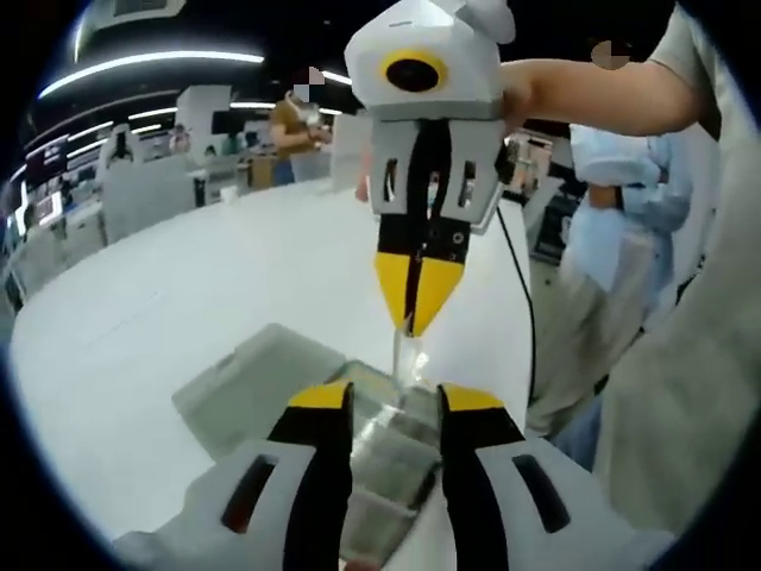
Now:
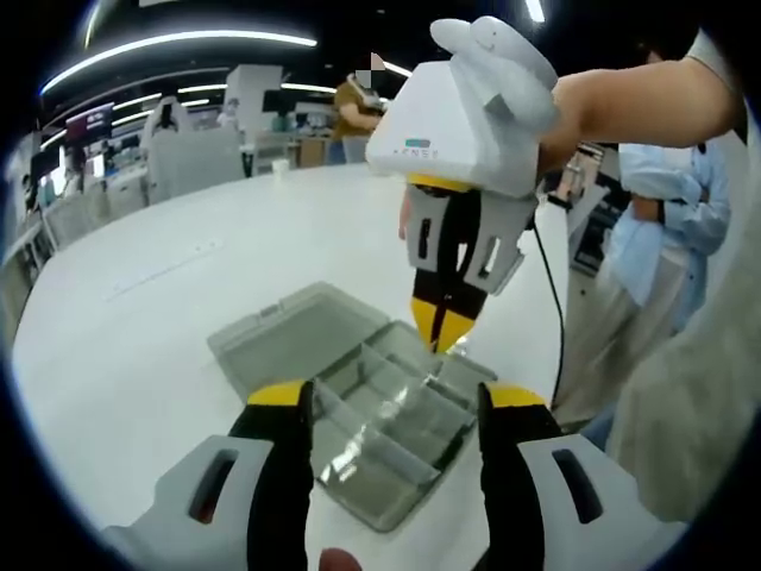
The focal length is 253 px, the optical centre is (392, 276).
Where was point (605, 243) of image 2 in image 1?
[565, 232]
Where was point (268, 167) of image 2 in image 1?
[218, 194]
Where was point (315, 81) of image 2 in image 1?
[263, 98]
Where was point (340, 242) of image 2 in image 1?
[291, 272]
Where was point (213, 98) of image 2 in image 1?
[164, 122]
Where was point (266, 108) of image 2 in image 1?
[216, 131]
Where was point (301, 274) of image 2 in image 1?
[254, 314]
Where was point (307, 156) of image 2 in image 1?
[258, 176]
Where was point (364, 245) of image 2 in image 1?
[315, 274]
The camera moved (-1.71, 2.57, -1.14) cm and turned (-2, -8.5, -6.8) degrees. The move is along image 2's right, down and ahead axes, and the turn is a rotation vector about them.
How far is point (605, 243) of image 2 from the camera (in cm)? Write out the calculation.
In image 1: (565, 232)
Lens distortion: too large to triangulate
Depth ≈ 207.3 cm
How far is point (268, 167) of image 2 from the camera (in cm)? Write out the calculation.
In image 1: (218, 194)
Lens distortion: too large to triangulate
Depth ≈ 249.5 cm
